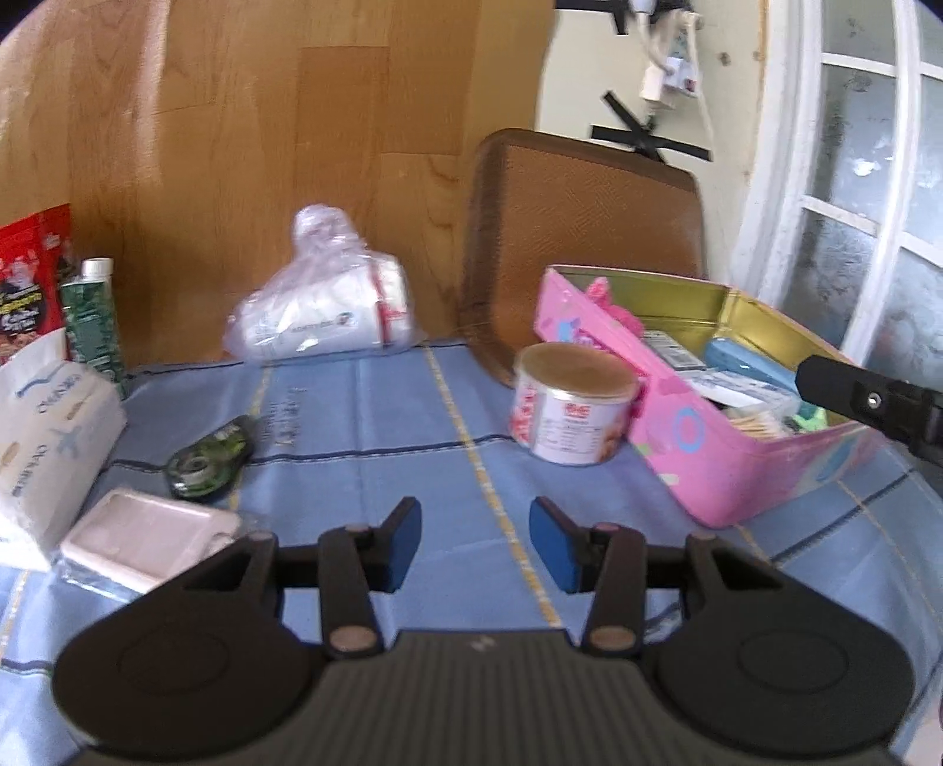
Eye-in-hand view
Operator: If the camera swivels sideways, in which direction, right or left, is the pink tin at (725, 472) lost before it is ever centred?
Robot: left
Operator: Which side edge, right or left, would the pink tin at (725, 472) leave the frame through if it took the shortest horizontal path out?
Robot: right
